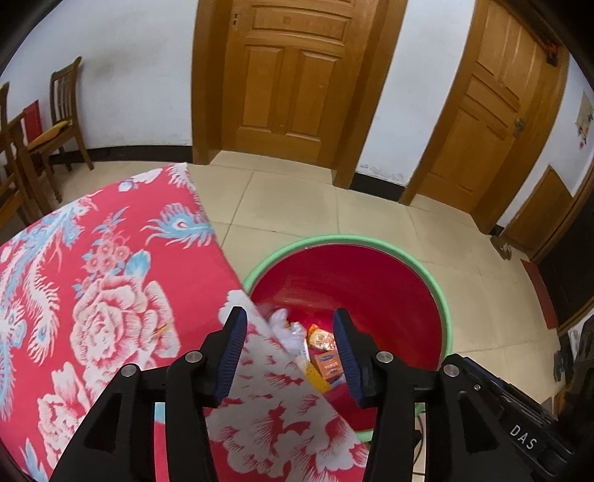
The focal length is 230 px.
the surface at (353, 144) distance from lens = 111.4 cm
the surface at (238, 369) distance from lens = 14.9 cm
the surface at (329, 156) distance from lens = 139.6 cm
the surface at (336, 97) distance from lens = 109.0 cm
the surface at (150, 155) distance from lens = 122.5 cm
